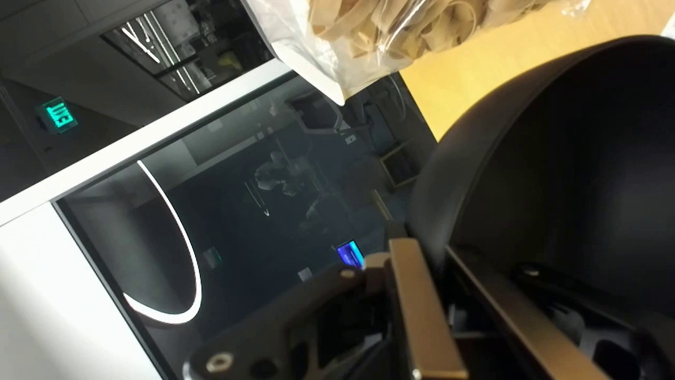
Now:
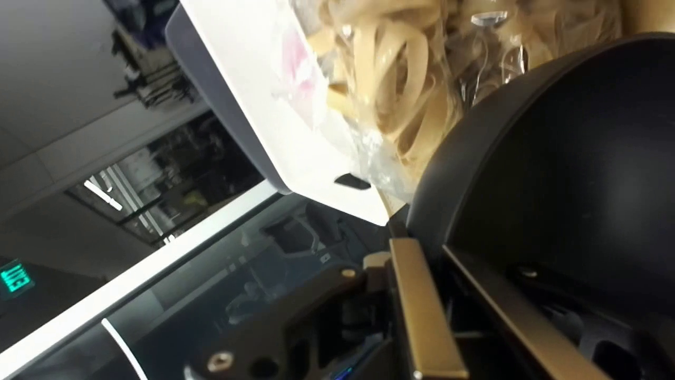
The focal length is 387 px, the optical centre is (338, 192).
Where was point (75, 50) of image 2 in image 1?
out of view
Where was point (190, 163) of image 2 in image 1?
[228, 21]
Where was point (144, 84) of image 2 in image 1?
out of view
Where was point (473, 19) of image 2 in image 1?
out of view
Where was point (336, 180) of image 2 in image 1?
hidden
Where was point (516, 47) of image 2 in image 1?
out of view
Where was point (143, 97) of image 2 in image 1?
out of view
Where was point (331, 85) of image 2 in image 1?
out of view
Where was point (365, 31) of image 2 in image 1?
out of view
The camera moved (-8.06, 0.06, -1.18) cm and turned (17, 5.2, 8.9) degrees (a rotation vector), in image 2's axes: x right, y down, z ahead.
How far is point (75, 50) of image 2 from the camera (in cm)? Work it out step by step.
Same point in image 1: out of view, so can't triangulate
Depth: about 291.0 cm
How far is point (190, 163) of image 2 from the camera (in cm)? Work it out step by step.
Same point in image 1: (228, 21)
Lens distortion: small
Corrected for the turn = (228, 21) rotated by (-17, -5.2, -8.9) degrees = (183, 162)
Disparity in x = 183 - 190 = -7 px, too small to triangulate
Depth: about 383.6 cm
